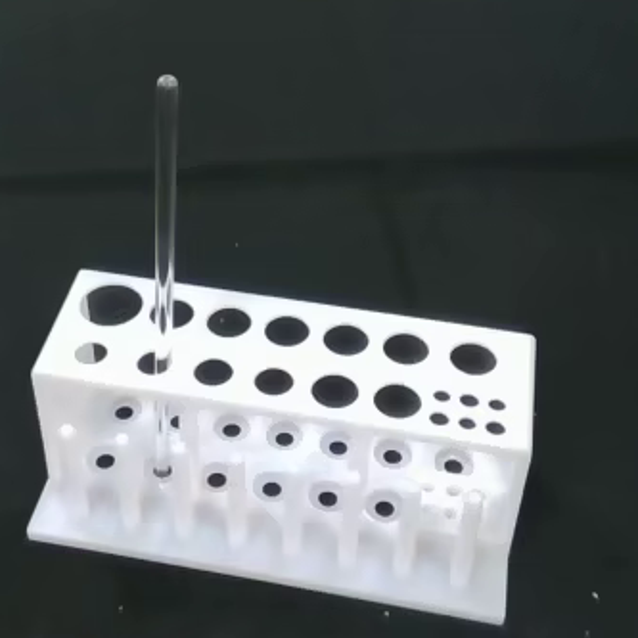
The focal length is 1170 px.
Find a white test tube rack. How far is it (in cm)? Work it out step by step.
Location: (353, 441)
Edges: (38, 402), (524, 481)
Apparent size = √((524 - 38)² + (481 - 402)²) = 492 px
Actual size ≈ 22.6 cm
Distance = focal length · actual size / apparent size = 1170 · 22.6 / 492 = 53.7 cm
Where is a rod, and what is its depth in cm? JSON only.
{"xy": [165, 91], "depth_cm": 43.5}
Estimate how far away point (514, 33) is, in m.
0.923
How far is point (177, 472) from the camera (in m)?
0.539
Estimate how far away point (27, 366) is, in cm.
65.6
